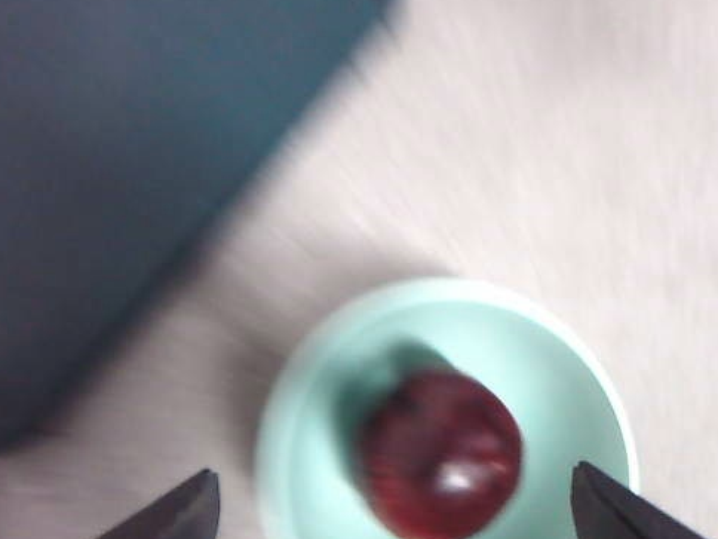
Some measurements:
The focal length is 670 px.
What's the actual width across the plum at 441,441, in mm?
It measures about 54 millimetres.
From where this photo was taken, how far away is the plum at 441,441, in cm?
Depth: 21.0 centimetres.
